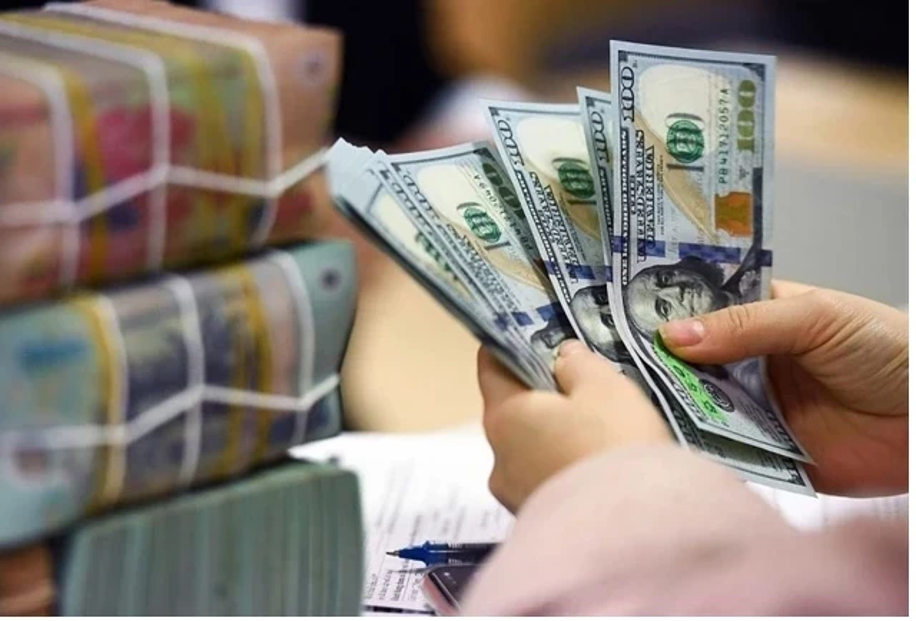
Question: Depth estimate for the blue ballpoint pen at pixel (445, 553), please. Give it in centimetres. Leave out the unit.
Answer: 77.4

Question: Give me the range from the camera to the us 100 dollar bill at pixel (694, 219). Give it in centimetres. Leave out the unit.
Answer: 79.9

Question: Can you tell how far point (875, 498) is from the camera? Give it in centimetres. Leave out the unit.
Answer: 84.0

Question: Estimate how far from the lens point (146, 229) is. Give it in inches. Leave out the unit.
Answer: 24.2

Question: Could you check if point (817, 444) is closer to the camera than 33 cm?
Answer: No.

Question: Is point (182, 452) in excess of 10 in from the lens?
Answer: Yes.

